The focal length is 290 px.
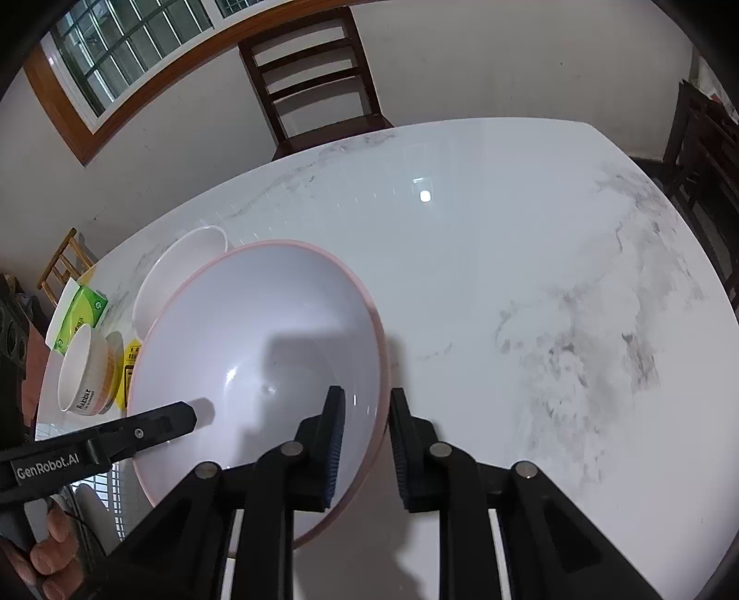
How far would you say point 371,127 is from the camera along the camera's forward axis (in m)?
0.658

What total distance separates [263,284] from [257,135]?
88.7 centimetres

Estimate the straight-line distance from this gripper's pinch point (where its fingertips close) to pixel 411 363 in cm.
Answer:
5.4

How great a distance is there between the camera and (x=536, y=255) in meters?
0.188

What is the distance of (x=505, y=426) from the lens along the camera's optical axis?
142 mm

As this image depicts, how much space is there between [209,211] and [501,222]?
37.2cm

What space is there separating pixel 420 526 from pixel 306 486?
0.102 metres

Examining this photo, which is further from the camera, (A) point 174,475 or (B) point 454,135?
(B) point 454,135

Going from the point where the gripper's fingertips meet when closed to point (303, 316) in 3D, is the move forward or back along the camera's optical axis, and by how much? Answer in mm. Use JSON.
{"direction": "forward", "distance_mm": 36}

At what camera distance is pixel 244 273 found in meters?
0.154

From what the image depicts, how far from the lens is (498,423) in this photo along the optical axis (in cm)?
14.3

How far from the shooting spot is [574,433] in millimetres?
126

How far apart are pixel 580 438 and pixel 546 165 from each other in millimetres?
278

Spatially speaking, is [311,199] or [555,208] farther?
[311,199]

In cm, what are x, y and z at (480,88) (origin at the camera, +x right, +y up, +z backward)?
(36.5, 73.7, -63.1)

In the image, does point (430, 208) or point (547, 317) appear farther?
point (430, 208)

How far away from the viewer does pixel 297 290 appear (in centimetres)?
15.8

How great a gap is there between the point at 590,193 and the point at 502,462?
0.893ft

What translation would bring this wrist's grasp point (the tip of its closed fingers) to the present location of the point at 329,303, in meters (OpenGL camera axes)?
(-0.021, 0.045, -0.023)

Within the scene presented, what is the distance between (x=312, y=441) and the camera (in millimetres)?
84

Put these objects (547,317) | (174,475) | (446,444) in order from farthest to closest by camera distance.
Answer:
1. (547,317)
2. (174,475)
3. (446,444)

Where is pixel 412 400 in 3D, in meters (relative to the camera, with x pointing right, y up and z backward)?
(0.028, -0.049, -0.163)

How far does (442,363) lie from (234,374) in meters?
0.137

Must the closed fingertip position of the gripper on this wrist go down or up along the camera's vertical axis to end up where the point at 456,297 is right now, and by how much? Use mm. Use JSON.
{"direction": "up", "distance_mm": 51}

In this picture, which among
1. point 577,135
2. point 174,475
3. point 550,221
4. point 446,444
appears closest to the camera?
point 446,444

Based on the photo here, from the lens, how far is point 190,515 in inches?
1.82

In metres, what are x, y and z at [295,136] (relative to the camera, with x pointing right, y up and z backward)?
(-0.226, 0.583, -0.759)
